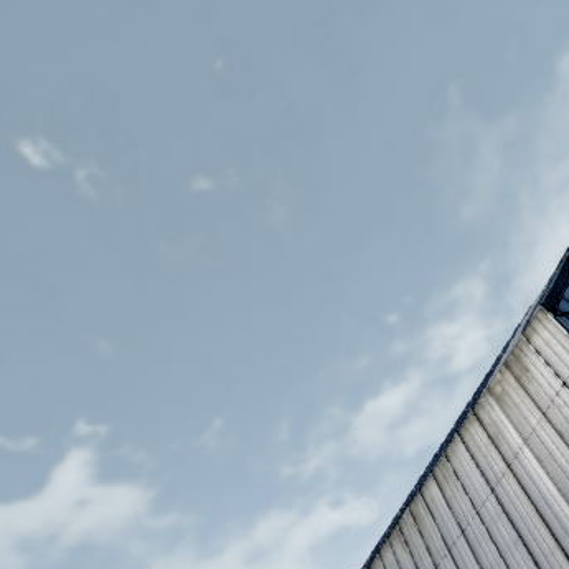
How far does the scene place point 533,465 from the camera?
1822 cm

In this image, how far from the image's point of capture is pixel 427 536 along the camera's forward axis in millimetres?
23771

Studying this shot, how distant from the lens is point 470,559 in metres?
20.8

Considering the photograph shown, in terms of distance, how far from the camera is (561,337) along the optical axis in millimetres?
17678

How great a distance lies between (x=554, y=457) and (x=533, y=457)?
1021mm

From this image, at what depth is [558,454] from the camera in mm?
17239

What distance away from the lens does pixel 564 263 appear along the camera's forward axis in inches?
930

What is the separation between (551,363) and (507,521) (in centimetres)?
664

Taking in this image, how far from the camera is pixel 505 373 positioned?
2009 cm

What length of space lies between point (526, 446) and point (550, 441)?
1162mm

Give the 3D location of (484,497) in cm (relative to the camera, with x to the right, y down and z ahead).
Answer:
(838, 891, 2049)

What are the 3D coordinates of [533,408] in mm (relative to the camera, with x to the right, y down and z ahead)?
(9419, 4693, 18527)

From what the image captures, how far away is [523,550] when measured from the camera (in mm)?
18226

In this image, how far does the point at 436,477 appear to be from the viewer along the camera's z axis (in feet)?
77.5

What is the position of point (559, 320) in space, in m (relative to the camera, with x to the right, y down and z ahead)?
(10.49, 1.42, 18.81)

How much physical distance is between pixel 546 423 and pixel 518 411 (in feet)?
4.66
